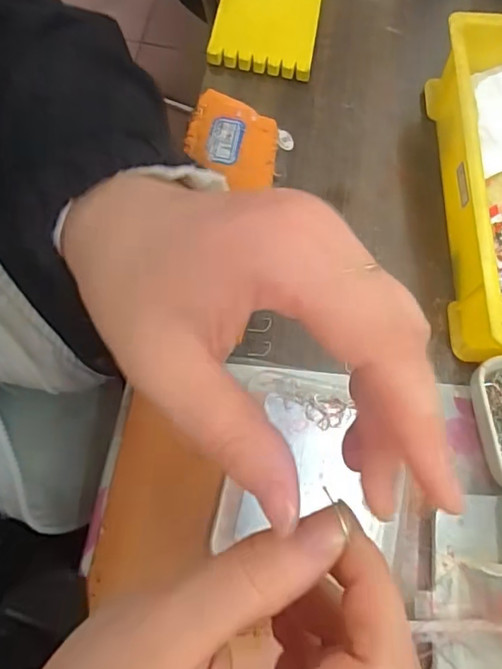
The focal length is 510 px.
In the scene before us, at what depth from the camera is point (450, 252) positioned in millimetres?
345

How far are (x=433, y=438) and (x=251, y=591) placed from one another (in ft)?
0.215

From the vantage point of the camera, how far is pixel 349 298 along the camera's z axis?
0.127m

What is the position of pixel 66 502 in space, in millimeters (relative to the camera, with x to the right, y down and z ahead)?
(-110, 98, 368)

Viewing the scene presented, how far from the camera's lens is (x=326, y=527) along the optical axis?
0.522 feet

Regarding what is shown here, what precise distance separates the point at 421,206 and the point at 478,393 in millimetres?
149

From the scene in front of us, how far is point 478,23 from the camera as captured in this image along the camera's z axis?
0.318 meters

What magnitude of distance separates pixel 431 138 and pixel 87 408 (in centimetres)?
33.2

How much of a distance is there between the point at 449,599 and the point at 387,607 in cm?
17.1

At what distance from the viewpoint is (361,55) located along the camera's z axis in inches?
15.67

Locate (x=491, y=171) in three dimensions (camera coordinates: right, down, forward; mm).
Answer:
(188, -129, 358)

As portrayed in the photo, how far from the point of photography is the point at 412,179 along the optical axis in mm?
380

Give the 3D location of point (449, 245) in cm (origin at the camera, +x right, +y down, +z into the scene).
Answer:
(14.4, -6.6, 34.5)

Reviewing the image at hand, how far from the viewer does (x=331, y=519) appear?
0.160 m

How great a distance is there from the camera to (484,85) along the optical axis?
12.80 inches

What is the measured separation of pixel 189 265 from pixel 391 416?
0.068m

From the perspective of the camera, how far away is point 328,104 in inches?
15.12
